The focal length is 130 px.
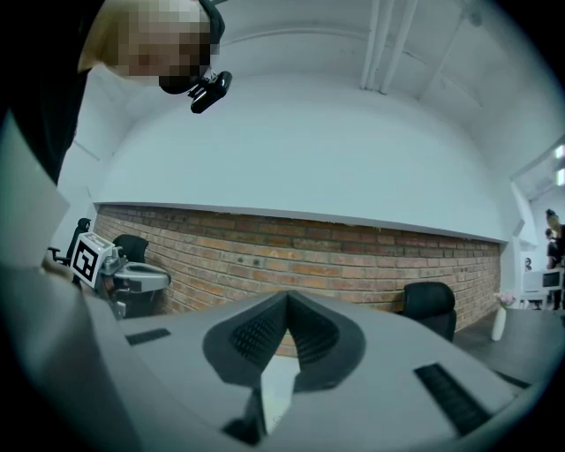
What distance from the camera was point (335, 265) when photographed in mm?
600

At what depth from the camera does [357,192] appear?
1.782 feet

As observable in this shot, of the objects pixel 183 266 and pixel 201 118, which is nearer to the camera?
pixel 183 266

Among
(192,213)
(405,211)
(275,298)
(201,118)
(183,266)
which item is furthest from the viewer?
(201,118)

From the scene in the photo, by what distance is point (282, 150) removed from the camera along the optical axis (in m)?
0.638

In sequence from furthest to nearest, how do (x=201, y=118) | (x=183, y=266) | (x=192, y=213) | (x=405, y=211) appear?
(x=201, y=118) > (x=192, y=213) > (x=183, y=266) > (x=405, y=211)

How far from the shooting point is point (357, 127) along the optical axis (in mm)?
669

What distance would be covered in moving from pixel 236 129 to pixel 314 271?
975 millimetres

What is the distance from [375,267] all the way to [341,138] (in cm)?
72.4

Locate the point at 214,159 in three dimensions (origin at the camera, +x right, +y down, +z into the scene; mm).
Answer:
(-418, -378, 666)

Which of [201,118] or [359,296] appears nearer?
[359,296]

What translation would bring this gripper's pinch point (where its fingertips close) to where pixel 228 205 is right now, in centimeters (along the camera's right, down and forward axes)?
(-25.8, -14.2, 46.5)

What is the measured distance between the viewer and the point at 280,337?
88 millimetres

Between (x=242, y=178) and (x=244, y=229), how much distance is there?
0.263 meters

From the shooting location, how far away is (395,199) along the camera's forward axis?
20.46 inches

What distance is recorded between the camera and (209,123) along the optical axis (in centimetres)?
79.9

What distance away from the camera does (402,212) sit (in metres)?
0.501

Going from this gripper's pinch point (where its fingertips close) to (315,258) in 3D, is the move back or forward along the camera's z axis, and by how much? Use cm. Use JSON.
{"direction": "forward", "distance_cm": 51.0}

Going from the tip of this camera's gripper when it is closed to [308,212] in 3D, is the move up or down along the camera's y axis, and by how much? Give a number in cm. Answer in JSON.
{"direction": "up", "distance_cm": 10.4}

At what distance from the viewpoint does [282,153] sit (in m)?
0.633

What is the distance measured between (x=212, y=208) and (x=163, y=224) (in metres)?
0.516

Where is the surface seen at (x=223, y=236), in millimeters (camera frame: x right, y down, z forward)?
(-343, 62, 685)

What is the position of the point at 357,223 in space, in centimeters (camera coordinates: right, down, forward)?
(33.7, -0.5, 58.3)

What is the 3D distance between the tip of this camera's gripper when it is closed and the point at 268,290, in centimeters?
55.5

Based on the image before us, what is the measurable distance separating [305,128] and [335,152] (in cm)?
25.3

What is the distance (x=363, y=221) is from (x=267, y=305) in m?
0.586
